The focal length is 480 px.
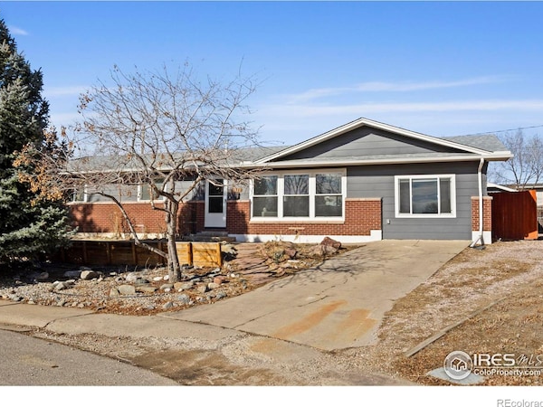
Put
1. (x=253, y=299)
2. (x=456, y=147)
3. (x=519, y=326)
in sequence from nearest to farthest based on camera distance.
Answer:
(x=519, y=326)
(x=253, y=299)
(x=456, y=147)

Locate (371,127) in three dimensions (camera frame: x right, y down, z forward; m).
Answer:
(3.55, -2.69, 17.14)

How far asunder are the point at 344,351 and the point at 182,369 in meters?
2.21

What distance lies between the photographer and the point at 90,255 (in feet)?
50.6

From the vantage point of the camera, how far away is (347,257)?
540 inches

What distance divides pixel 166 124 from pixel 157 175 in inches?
93.4

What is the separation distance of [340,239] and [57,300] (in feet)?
32.2

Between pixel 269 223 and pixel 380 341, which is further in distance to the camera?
pixel 269 223

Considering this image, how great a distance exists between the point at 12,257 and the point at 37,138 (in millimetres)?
3319

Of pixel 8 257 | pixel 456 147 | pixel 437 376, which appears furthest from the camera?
pixel 456 147

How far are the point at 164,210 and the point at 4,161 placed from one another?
14.9 ft

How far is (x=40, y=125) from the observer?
13.3 metres

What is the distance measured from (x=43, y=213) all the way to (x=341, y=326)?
858cm

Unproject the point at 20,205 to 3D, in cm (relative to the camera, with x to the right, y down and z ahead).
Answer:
(-634, 6, 1205)

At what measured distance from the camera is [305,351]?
263 inches

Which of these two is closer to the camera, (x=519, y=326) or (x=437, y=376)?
(x=437, y=376)

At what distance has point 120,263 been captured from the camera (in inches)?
595

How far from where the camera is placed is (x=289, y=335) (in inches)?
293

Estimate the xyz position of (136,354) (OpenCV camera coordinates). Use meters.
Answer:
(-1.90, 2.12, 6.74)

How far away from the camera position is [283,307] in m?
9.11

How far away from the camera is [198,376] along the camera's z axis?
5747 millimetres

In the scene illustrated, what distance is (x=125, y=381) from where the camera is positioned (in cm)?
551

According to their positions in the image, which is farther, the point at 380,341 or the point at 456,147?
the point at 456,147
